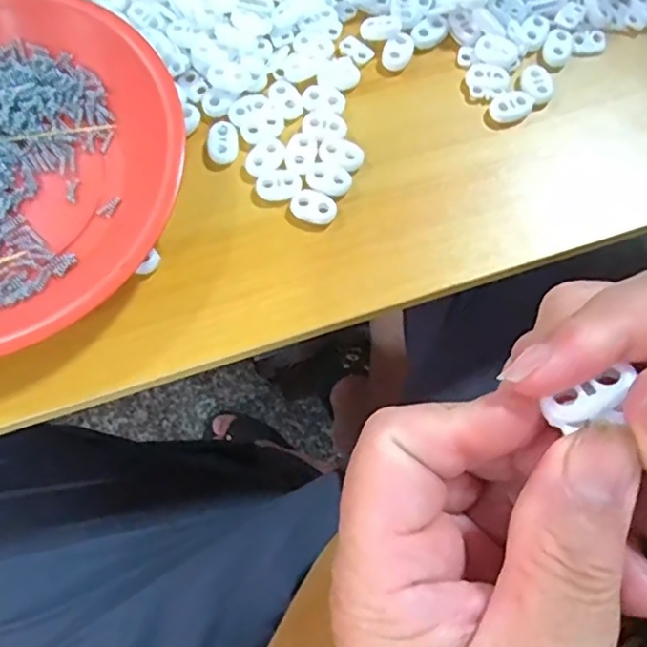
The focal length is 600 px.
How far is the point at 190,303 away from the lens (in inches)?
11.01

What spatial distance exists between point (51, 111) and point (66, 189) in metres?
0.04

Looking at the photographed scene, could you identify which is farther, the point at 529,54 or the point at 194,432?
the point at 194,432

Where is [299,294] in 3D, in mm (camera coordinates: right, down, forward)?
(-11, -13, 278)

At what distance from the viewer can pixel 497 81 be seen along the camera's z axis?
31.4 cm

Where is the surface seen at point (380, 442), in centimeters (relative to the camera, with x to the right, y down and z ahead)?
(1.3, 2.7, 13.7)

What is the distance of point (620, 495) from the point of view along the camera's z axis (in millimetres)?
127

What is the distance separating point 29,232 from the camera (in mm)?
288

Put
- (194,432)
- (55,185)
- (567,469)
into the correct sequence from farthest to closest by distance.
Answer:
(194,432)
(55,185)
(567,469)

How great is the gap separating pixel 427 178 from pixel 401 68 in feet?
0.22

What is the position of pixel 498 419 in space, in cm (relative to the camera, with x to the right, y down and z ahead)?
(4.0, 2.2, 13.7)

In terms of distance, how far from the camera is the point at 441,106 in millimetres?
318

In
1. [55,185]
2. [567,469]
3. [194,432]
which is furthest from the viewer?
[194,432]

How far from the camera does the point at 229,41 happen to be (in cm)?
31.2

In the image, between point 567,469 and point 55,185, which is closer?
point 567,469

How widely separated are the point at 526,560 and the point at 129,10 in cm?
32.4

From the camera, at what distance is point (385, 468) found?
5.29 inches

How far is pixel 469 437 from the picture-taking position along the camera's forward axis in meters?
0.14

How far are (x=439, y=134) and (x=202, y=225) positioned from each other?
0.431 ft

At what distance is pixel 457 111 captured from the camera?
0.32m

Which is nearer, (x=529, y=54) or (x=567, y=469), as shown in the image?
(x=567, y=469)

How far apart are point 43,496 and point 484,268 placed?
0.29 metres

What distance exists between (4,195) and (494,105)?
25.0cm
